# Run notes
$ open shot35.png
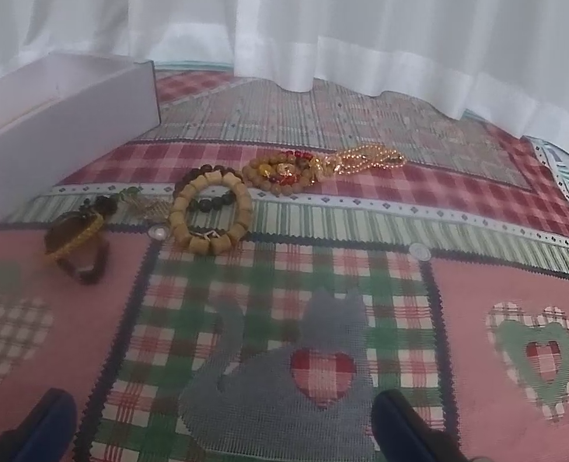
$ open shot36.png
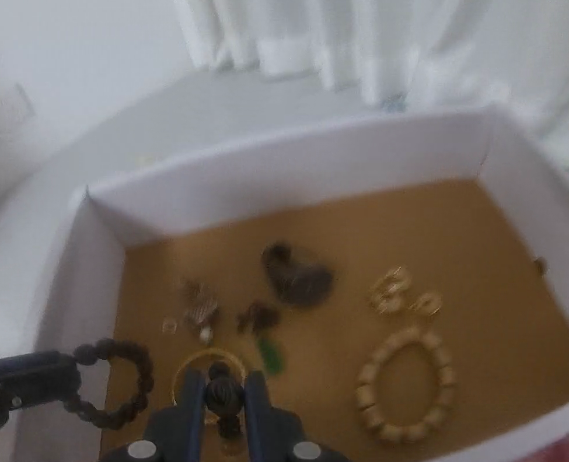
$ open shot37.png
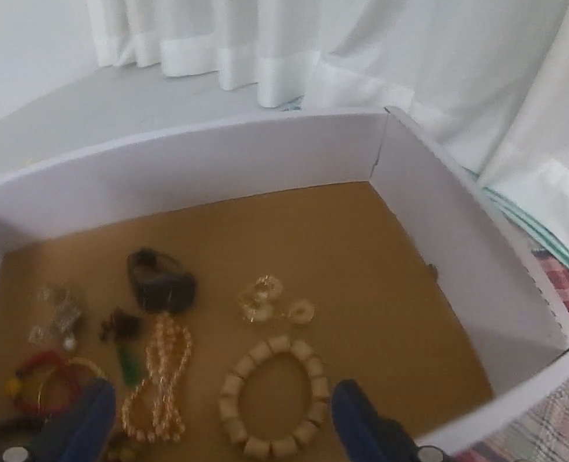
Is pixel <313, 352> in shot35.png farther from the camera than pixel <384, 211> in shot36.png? no
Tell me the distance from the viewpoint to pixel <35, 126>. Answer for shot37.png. 0.547 m
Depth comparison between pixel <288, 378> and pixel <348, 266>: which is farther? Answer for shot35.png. pixel <348, 266>
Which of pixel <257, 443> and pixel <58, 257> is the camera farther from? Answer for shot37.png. pixel <58, 257>
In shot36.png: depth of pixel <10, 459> 0.133 m
